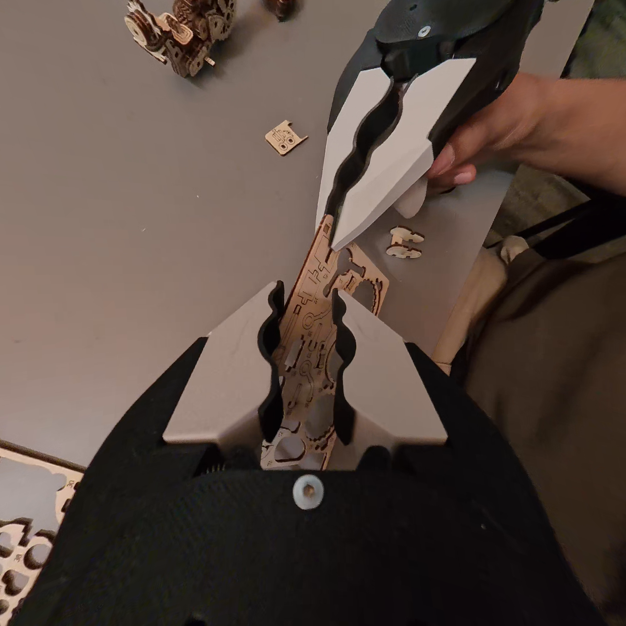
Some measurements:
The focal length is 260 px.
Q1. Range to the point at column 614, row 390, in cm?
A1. Somewhere near 20.0 cm.

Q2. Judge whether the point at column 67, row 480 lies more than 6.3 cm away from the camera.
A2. Yes.

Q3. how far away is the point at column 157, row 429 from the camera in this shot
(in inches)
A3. Somewhere near 2.6 in.

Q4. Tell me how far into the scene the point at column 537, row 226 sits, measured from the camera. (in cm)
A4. Close to 81.5 cm.

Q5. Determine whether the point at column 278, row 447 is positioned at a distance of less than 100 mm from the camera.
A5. No.

